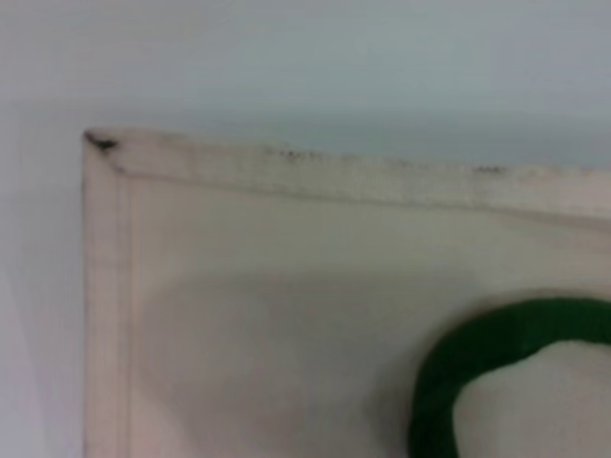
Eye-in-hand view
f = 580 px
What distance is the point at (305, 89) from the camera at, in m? 0.187 m
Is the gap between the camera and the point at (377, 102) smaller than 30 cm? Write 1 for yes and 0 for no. 1
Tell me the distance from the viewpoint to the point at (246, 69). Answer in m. 0.187 m
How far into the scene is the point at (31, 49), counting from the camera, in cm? 19.0 cm
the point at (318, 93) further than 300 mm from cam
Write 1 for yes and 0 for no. 0
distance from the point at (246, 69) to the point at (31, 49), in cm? 7.0 cm
